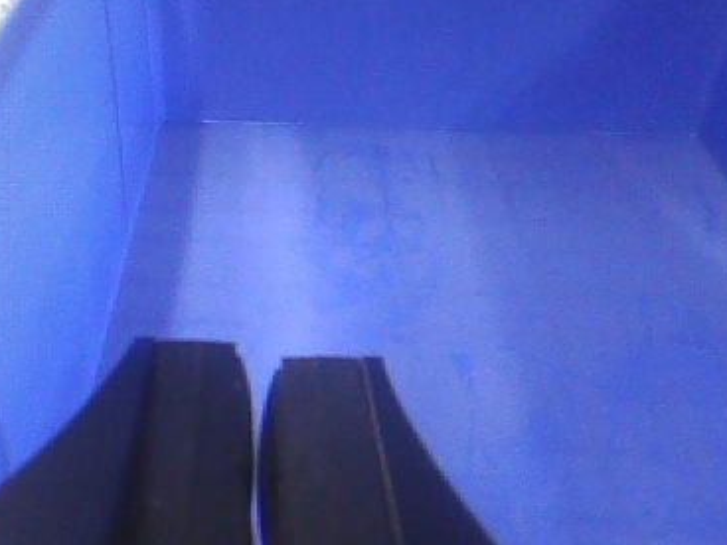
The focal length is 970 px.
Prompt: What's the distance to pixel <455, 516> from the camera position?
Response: 8.9cm

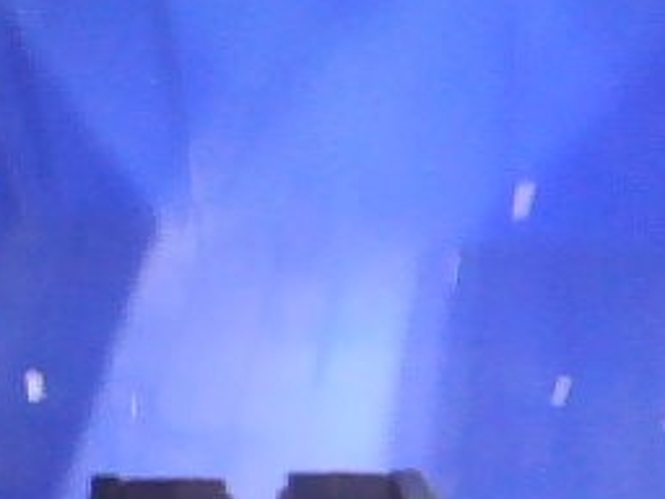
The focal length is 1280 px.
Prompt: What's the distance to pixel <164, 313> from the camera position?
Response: 53.8cm

